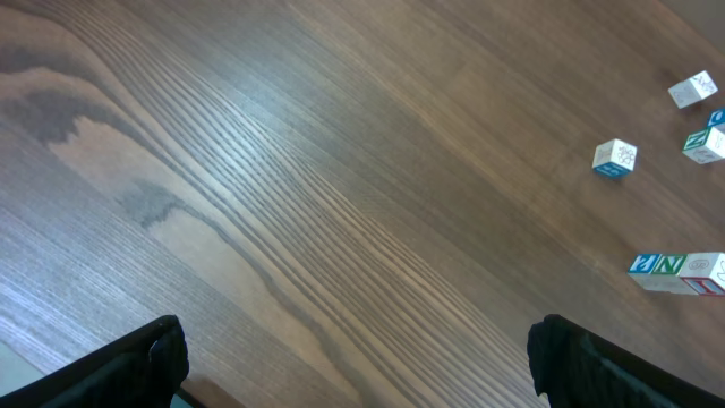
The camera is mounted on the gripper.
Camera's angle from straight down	14°
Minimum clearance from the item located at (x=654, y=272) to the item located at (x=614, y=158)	9.3 centimetres
